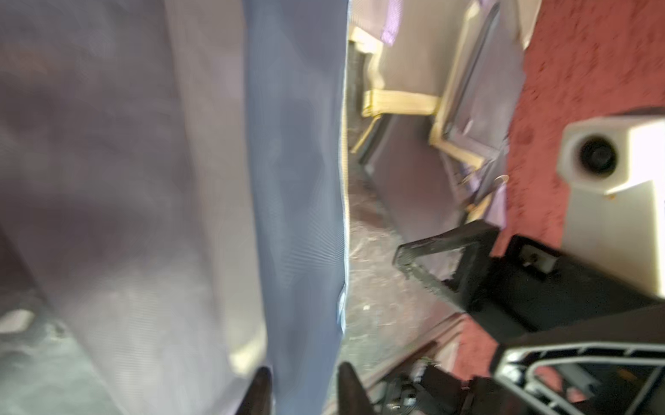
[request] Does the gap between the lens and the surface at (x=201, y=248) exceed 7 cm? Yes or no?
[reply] Yes
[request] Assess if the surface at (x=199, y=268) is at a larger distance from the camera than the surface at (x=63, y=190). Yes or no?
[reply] Yes
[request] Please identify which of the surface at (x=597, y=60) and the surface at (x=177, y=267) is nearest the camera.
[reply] The surface at (x=177, y=267)
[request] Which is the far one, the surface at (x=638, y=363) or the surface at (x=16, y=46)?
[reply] The surface at (x=638, y=363)
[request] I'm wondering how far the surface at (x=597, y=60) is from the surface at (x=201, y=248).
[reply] Around 81.9 cm
